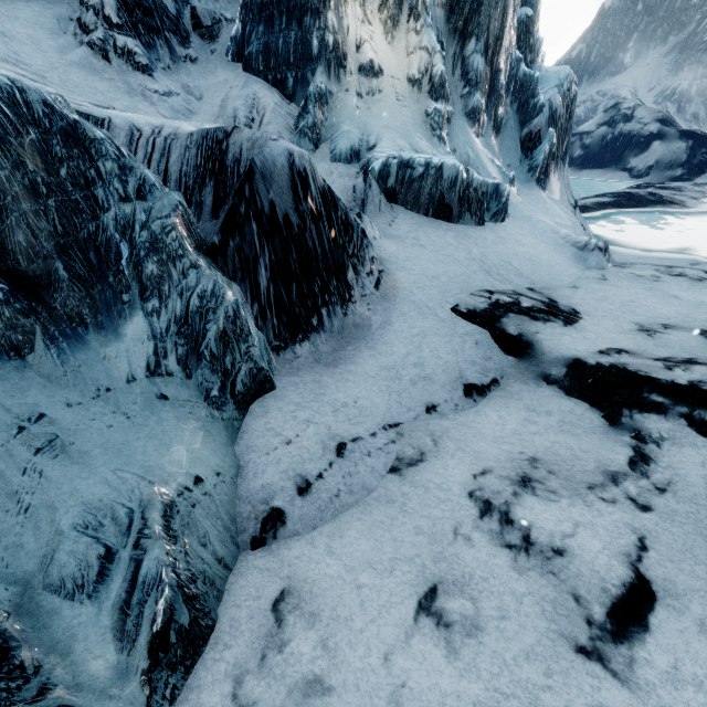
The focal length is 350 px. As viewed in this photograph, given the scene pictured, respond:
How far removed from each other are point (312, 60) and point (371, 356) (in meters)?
9.57

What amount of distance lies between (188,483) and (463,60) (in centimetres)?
1504

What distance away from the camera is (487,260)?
8562 millimetres

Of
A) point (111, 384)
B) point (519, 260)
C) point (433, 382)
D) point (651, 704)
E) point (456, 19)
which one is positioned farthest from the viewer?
point (456, 19)

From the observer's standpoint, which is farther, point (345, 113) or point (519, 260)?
point (345, 113)

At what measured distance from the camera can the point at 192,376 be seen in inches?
145

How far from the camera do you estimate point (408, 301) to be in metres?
6.47

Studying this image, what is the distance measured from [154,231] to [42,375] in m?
1.71

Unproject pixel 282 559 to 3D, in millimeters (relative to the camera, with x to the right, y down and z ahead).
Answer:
(-675, 1951, 3348)

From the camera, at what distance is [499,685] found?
2.53 metres

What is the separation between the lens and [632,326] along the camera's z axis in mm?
6680

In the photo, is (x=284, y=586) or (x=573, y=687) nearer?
(x=573, y=687)

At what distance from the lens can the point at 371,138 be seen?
1002cm

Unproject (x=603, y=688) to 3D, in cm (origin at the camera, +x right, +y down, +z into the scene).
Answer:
(177, 237, 250)

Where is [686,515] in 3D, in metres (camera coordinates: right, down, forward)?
(3.29, 1.60, 3.49)

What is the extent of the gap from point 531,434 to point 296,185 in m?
4.59

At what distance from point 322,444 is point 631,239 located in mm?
17747

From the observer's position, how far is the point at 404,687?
8.34 ft

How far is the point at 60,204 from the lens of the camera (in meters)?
3.36

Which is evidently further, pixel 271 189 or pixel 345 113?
pixel 345 113

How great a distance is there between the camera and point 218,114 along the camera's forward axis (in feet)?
30.0

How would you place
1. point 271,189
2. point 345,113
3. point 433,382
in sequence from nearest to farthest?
point 271,189 → point 433,382 → point 345,113

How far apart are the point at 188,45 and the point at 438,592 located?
46.7 feet
